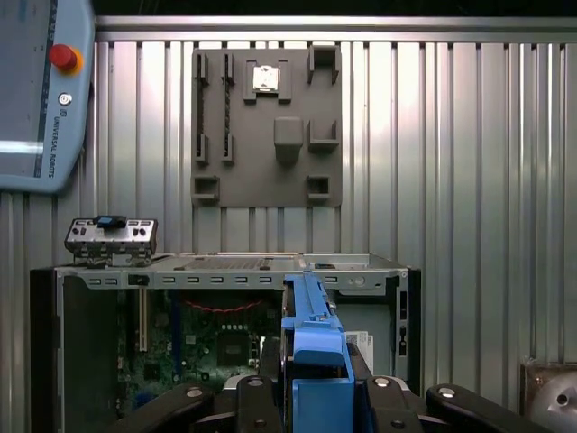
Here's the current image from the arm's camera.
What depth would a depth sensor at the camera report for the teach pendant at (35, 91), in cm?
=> 46.6 cm.
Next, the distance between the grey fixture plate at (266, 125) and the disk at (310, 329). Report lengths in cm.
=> 39.9 cm.
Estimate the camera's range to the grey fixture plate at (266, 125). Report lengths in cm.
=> 49.1 cm.
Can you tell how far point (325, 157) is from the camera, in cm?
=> 49.4 cm.
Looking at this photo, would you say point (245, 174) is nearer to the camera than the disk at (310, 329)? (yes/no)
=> No.
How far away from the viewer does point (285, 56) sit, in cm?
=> 48.9 cm.
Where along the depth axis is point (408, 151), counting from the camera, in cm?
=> 50.2 cm.
